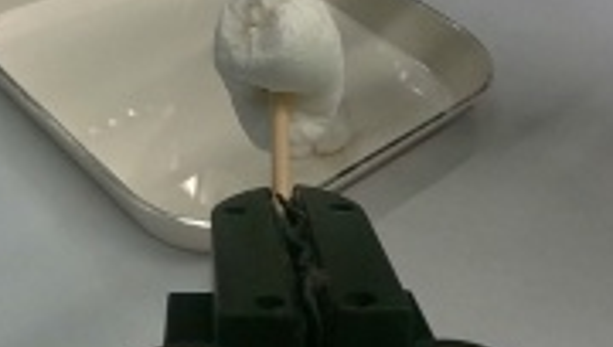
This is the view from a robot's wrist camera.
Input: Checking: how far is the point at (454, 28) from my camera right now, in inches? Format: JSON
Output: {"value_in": 11.1}
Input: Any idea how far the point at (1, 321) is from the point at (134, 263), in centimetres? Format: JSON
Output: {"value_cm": 3.9}
